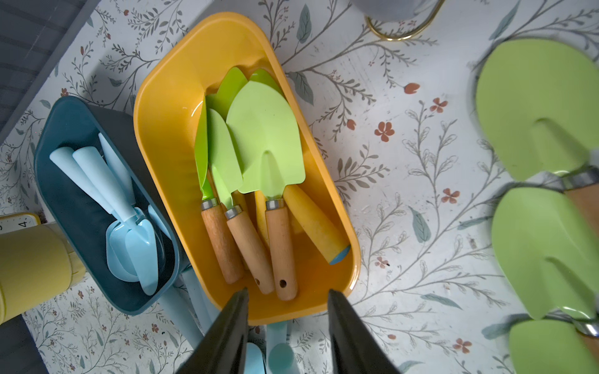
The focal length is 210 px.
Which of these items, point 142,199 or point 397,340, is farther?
point 142,199

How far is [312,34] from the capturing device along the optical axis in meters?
0.21

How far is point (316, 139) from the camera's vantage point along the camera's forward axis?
0.22 metres

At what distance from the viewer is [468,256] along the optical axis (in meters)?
0.19

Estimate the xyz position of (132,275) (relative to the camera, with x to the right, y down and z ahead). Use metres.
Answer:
(-0.219, 0.120, 0.291)

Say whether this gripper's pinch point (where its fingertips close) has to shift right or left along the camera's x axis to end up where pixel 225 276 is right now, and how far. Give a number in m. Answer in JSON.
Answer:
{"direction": "left", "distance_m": 0.067}

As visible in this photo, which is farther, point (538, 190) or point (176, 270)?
point (176, 270)

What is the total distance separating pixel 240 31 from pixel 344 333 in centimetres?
20.4

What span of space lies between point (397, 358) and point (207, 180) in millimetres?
271

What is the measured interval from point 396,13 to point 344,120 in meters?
0.09

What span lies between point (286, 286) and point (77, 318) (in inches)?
20.63

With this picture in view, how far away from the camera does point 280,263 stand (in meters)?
0.19

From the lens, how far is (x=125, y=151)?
0.23 m

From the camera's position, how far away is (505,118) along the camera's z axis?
164mm

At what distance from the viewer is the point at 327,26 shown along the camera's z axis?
20.1cm

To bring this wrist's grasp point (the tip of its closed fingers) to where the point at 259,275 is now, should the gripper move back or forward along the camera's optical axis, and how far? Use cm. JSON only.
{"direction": "forward", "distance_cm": 11.0}

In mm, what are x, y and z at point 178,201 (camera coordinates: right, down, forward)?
(-113, 17, 213)

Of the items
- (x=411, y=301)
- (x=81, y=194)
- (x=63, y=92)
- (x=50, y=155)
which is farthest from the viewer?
(x=63, y=92)

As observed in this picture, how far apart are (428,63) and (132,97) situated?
36.0cm

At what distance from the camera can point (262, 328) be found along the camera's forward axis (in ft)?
0.92

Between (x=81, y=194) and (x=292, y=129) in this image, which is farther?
(x=81, y=194)

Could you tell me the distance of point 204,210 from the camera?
0.706 ft

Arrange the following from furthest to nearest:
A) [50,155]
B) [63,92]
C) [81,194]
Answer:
[63,92] → [81,194] → [50,155]

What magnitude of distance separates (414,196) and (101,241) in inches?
15.85

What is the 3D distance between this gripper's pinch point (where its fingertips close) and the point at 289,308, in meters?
0.10

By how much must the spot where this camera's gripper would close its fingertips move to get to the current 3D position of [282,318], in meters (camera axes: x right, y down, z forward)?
(-0.008, 0.059, 0.087)

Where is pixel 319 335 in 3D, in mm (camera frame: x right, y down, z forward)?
(35, 173, 255)
